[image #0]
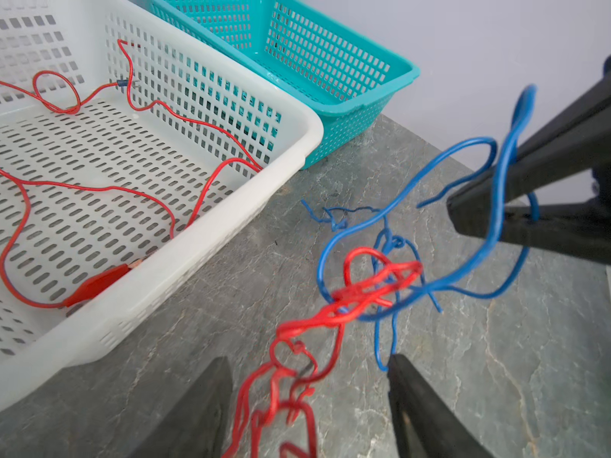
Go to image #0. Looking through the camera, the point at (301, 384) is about 19 cm away.
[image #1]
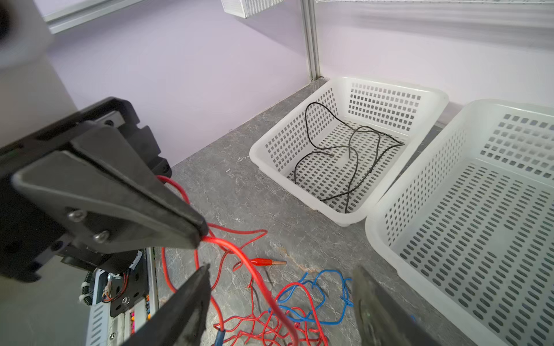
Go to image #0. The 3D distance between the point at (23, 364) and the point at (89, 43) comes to 37 cm.
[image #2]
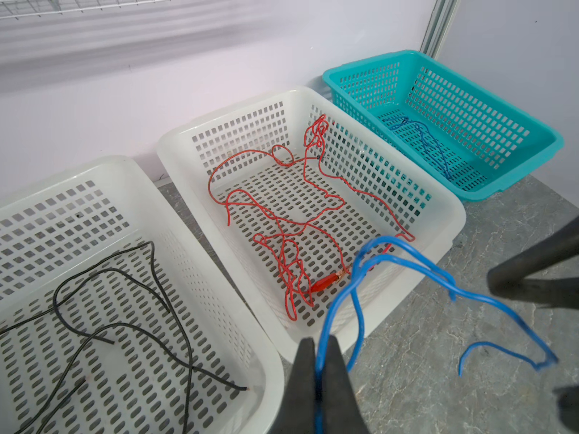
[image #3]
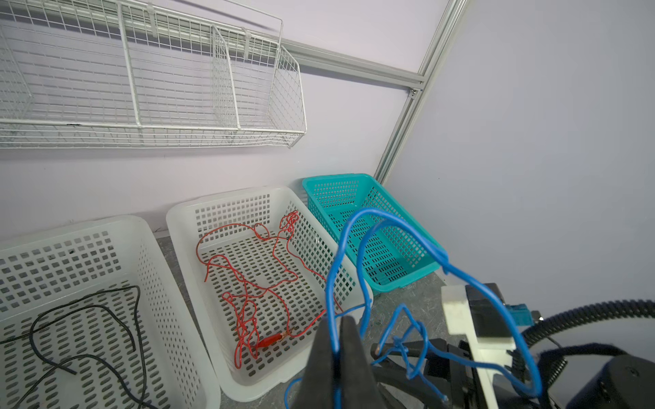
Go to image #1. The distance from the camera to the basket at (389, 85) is 45 cm.
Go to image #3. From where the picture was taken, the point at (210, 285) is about 45 cm away.
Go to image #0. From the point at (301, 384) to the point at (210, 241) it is 13 cm.
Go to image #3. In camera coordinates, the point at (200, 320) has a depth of 31 cm.
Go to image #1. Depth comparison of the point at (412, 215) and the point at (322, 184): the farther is the point at (322, 184).
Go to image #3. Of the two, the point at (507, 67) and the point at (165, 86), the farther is the point at (507, 67).
